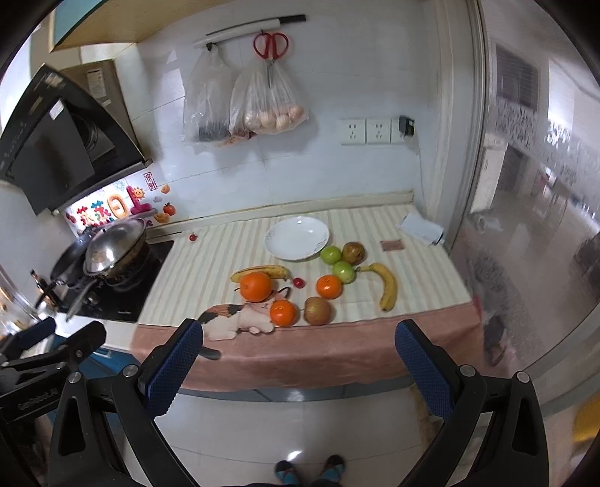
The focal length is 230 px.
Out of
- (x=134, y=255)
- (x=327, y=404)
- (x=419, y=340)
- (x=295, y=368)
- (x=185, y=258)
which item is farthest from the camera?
(x=327, y=404)

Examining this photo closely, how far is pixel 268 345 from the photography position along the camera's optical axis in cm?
52.0

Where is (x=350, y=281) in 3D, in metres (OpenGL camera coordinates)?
(0.143, -0.074, -0.626)

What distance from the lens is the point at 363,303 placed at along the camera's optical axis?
57.1 cm

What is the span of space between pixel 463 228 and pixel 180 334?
922 millimetres

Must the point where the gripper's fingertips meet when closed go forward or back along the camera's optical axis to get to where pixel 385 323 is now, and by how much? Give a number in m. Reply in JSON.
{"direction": "forward", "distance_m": 0.388}

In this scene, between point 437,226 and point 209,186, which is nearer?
point 437,226

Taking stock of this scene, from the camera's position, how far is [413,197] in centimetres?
84.6

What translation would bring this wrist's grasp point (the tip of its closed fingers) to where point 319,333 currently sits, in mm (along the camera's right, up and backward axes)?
(48, -150, -398)

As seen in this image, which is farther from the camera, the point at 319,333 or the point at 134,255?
the point at 134,255

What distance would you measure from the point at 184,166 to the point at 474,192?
3.418 feet

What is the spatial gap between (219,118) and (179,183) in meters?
0.364

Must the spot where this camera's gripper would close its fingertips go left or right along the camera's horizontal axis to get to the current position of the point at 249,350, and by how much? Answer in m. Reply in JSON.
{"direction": "left", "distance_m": 0.118}

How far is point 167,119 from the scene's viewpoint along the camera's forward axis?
1.971 feet

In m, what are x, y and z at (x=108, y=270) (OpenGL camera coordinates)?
(-0.643, -0.053, -0.590)

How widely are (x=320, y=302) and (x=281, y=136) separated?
1.755 ft

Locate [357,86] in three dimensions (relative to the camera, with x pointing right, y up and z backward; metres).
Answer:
(0.181, 0.519, -0.562)

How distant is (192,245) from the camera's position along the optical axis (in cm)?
85.2

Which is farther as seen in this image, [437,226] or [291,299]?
[437,226]

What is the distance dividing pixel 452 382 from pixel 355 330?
1.575ft

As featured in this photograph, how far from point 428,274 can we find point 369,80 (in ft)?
2.023

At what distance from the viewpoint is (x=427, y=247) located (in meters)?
0.674

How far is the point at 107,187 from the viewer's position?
75.4cm

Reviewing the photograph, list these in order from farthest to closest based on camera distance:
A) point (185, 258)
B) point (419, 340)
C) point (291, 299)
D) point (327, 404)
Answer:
point (327, 404)
point (185, 258)
point (291, 299)
point (419, 340)

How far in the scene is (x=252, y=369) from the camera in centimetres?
51.8

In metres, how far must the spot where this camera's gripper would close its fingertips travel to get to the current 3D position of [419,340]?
0.066

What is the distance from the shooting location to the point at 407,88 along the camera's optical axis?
54.8 cm
